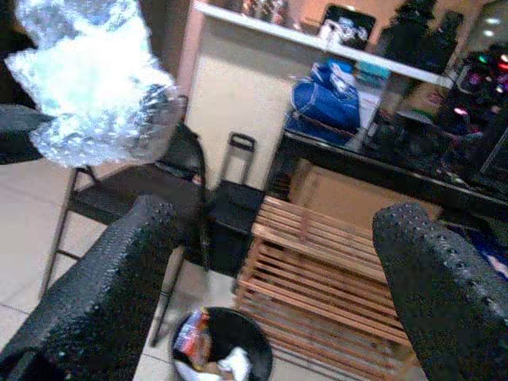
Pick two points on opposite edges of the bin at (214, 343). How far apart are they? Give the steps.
Actual size ≈ 23.5 cm
Edges: (171, 343), (269, 343)
Size in pixels = 269 − 171 = 98 px
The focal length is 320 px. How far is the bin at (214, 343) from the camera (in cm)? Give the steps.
Distance = focal length × actual size / size in pixels = 320 × 23.5 / 98 = 76.7 cm
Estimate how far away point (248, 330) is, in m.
0.83
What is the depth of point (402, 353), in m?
1.02
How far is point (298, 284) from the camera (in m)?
1.01
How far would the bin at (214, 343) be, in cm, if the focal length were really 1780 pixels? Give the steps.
Distance = focal length × actual size / size in pixels = 1780 × 23.5 / 98 = 426.8 cm
